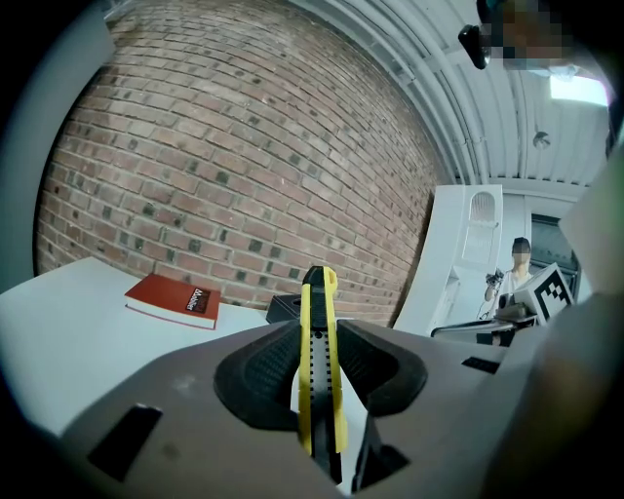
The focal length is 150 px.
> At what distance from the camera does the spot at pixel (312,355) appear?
The spot at pixel (312,355) sits about 9.2 centimetres away.
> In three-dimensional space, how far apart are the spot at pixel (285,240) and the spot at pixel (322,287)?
Somewhere around 42.5 centimetres.
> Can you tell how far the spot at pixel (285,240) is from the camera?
Somewhere near 53.1 centimetres.
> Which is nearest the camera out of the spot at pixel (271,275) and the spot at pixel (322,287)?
The spot at pixel (322,287) is nearer the lens.
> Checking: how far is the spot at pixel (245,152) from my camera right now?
I'd estimate 40.5 centimetres.
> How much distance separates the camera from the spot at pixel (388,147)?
The camera is 71.5 centimetres from the spot at pixel (388,147).
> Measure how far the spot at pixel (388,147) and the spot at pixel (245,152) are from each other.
That's roughly 78.7 centimetres.
